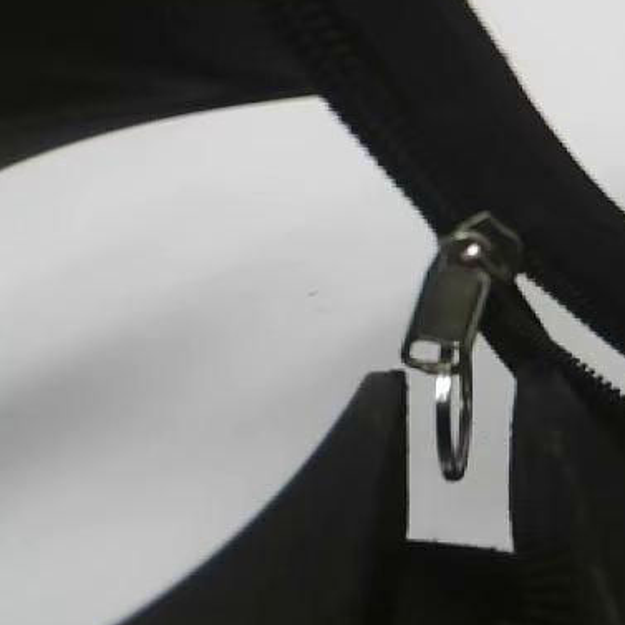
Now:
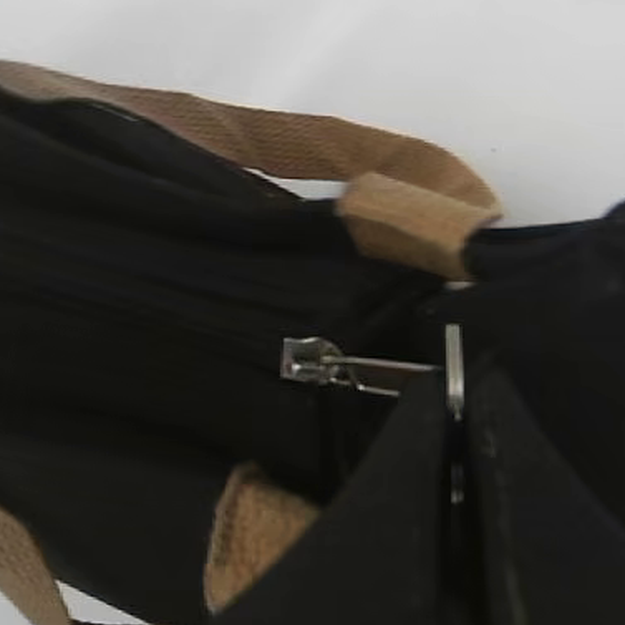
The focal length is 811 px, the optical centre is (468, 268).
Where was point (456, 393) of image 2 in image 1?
on the gripper
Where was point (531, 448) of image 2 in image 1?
on the gripper
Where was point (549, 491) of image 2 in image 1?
on the gripper
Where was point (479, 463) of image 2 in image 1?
on the gripper
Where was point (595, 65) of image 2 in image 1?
out of view
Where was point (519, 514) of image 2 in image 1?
on the gripper
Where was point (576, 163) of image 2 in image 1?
out of view
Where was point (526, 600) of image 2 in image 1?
on the gripper
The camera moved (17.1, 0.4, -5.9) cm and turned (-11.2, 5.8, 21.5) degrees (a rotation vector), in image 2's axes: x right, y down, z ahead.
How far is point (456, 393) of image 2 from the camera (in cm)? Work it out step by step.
Match in image 1: it moves with the camera, so can't triangulate
Depth by eye ~ 10.8 cm
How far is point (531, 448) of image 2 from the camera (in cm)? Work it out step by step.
Match in image 1: it moves with the camera, so can't triangulate
Depth by eye ~ 9.4 cm
